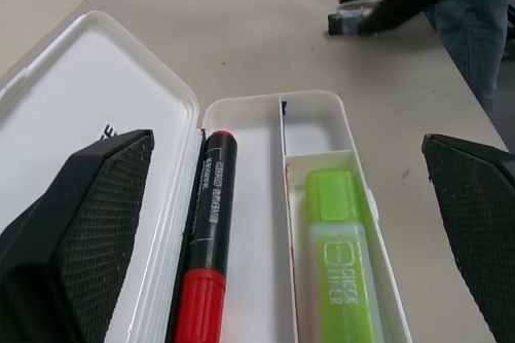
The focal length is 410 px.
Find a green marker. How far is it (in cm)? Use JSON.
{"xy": [347, 334], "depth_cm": 15.0}
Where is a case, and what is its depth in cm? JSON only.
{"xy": [96, 83], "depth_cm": 19.2}
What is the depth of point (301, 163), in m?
0.23
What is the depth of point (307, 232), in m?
0.19
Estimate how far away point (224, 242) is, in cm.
19.2
